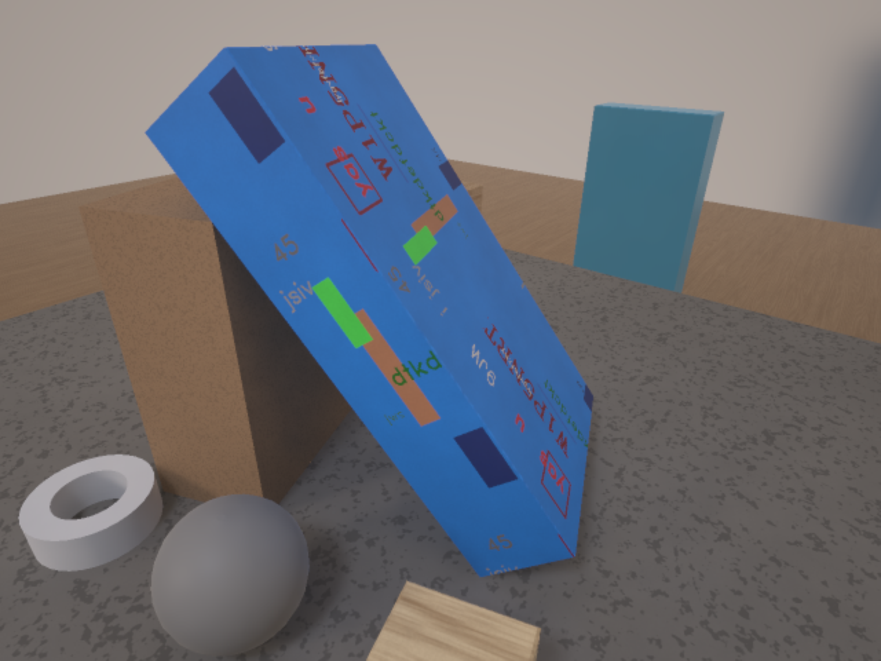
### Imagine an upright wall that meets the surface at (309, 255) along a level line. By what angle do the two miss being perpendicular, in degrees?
Approx. 90°

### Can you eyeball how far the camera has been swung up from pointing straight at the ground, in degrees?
Approx. 62°

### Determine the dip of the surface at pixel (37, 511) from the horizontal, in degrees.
Approx. 0°

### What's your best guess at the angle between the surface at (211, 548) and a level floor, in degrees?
Approx. 23°

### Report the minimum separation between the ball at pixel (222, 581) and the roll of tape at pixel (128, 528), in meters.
Approx. 0.04 m

